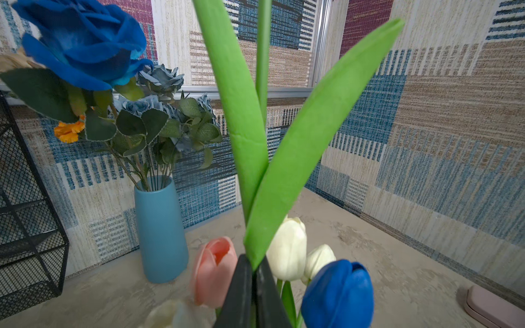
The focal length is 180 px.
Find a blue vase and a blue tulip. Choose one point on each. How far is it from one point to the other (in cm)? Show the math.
Blue vase: at (157, 206), depth ~ 35.2 cm
Blue tulip: at (338, 299), depth ~ 9.2 cm
Offset across the image ~ 22.5 cm
Depth offset = 35.2 - 9.2 = 26.0 cm
Distance = sqrt(offset across the image**2 + depth offset**2) = sqrt(22.5**2 + 26.0**2) = 34.4 cm
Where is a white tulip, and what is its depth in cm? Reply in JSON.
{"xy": [321, 256], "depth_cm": 18.6}
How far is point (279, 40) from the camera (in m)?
0.591
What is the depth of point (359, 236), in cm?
56.5
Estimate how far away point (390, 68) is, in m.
0.540
